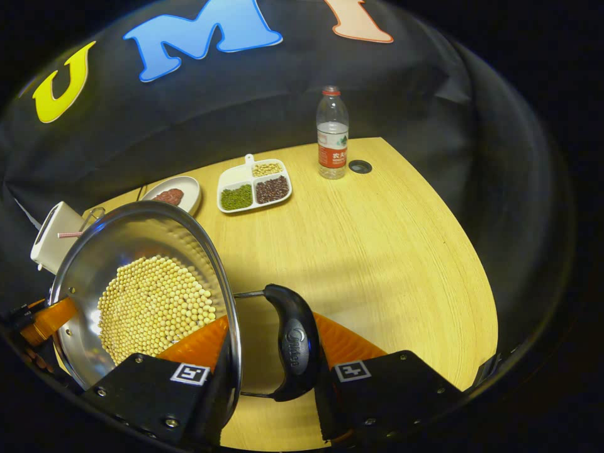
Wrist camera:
Operator: In three-dimensional space, how far apart are the divided bean dish at (255, 186) and point (316, 360)? Measure in centimeters.
Robot: 38.6cm
Operator: Which is the far one, the divided bean dish at (255, 186) or point (142, 286)?
Robot: the divided bean dish at (255, 186)
Operator: Can you see whether point (365, 116) or point (212, 283) is farther from the camera?
Robot: point (365, 116)
Operator: which one closer to camera, point (370, 323) or point (316, 360)?
Robot: point (316, 360)
Operator: For the log: distance between point (142, 286) and point (365, 116)? Measure in centimeters.
Robot: 63.3cm
Operator: Distance of point (361, 90) from the lens? Measure in centimeters.
Robot: 39.2cm
Operator: distance from camera to point (173, 137)? Measure in centimeters.
Robot: 40.1cm
